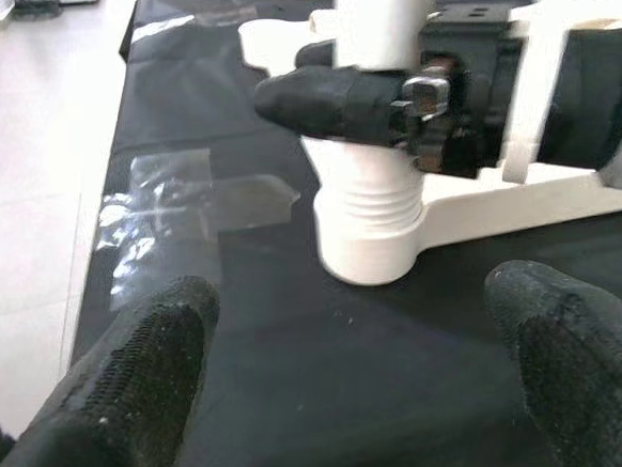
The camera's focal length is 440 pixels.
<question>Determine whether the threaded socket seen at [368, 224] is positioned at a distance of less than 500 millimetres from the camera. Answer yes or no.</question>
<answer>yes</answer>
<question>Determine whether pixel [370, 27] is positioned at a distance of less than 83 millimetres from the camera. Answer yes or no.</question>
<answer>no</answer>
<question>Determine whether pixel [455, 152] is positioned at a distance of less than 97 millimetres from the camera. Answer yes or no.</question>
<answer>no</answer>
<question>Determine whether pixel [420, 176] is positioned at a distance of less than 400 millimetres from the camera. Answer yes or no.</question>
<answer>yes</answer>
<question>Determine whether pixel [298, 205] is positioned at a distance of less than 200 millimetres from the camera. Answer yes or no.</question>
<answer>no</answer>
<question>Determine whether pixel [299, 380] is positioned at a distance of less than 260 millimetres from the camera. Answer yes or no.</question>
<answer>yes</answer>
